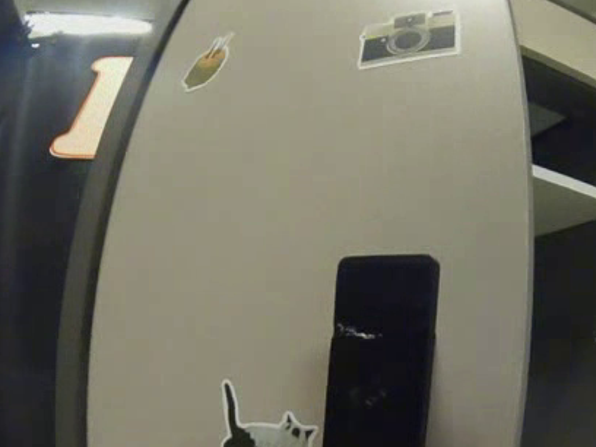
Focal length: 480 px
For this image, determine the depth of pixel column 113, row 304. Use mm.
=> 256 mm.
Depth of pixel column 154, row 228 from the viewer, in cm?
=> Looks like 25.3 cm.
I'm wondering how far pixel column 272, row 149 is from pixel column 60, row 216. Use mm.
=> 766 mm
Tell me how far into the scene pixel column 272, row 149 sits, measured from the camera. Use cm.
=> Its depth is about 21.6 cm.
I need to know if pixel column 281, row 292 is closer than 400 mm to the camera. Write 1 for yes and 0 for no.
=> 1
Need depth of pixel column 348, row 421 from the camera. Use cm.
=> Its depth is about 11.3 cm.
